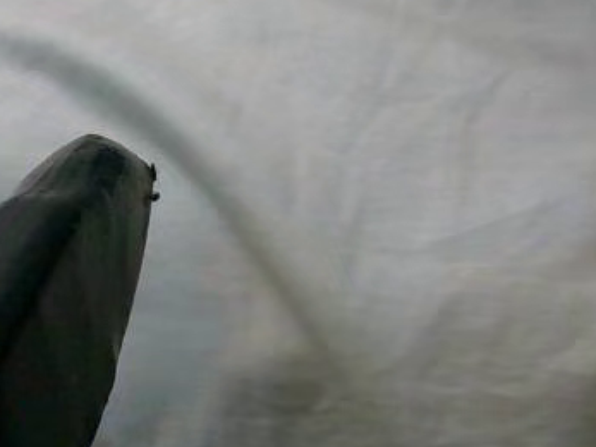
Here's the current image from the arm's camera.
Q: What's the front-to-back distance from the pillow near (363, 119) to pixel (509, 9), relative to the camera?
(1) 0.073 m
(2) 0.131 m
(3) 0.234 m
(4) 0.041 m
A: 4
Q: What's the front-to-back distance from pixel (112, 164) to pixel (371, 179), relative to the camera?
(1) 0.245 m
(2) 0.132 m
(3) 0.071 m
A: 3
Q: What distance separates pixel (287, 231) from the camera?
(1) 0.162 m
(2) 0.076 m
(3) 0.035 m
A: 1
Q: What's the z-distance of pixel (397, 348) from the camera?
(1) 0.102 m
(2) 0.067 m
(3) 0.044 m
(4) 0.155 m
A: 4
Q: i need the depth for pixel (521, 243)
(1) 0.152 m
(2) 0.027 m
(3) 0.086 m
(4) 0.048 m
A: 1
